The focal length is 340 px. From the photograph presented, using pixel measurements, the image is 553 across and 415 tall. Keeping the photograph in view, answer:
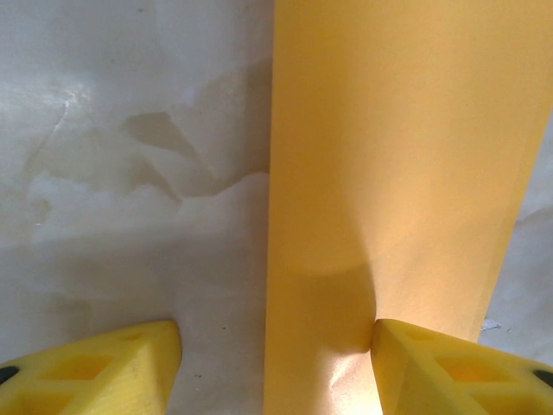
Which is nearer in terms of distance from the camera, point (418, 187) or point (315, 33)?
point (315, 33)

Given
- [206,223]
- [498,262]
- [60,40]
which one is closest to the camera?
[60,40]

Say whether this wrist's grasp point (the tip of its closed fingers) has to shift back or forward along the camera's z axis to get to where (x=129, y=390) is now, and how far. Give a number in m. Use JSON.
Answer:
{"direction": "back", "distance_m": 0.028}

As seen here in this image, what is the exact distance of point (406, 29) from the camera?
77 mm

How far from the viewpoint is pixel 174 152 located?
7.5cm

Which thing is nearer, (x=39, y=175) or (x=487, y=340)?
(x=39, y=175)

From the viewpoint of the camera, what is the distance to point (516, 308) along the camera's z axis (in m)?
0.14

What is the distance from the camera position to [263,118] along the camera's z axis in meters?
0.08

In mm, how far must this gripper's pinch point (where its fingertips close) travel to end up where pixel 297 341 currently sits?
10

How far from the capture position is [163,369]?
0.09m

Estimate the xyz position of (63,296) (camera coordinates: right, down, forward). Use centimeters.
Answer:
(-4.9, 2.0, 7.9)

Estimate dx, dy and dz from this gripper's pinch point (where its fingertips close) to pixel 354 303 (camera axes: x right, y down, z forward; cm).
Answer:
(2.4, -0.7, 0.6)

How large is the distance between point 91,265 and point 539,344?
0.611ft

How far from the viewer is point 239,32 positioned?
70 mm

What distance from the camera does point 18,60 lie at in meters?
0.06

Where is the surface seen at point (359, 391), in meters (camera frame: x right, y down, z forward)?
(0.030, 0.061, 0.114)

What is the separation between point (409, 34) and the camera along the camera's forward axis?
0.08 metres

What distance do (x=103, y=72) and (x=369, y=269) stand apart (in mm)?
81

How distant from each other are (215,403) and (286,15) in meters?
0.11

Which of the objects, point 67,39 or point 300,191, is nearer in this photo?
point 67,39

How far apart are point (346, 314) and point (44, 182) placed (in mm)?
83

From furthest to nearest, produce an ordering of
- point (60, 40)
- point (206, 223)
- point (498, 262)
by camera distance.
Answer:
1. point (498, 262)
2. point (206, 223)
3. point (60, 40)

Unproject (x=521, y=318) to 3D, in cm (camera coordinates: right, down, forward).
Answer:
(10.5, 4.5, 14.1)

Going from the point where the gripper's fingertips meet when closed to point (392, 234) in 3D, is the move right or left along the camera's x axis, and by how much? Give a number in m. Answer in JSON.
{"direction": "right", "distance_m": 0.034}

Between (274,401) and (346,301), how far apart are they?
0.04 m

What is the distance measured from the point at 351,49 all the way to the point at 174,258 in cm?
6.4

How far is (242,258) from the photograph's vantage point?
3.54 inches
